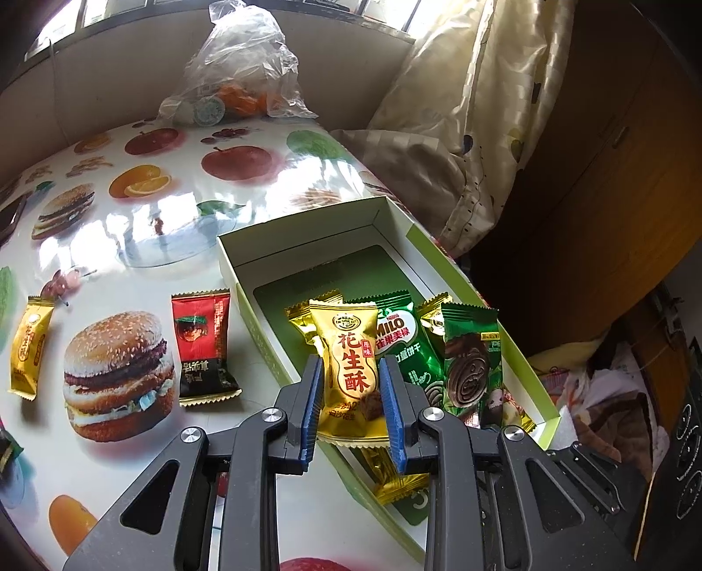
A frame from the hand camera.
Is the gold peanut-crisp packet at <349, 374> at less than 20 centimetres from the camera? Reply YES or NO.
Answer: YES
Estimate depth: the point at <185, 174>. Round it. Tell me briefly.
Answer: 23 centimetres or so.
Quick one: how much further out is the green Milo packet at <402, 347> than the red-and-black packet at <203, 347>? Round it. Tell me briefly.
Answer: by 3 centimetres
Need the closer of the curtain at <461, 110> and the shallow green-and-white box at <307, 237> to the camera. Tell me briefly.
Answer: That's the shallow green-and-white box.
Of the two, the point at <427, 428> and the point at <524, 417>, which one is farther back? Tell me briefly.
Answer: The point at <524, 417> is more distant.
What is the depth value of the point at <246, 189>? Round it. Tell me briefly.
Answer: I'd estimate 24 centimetres.
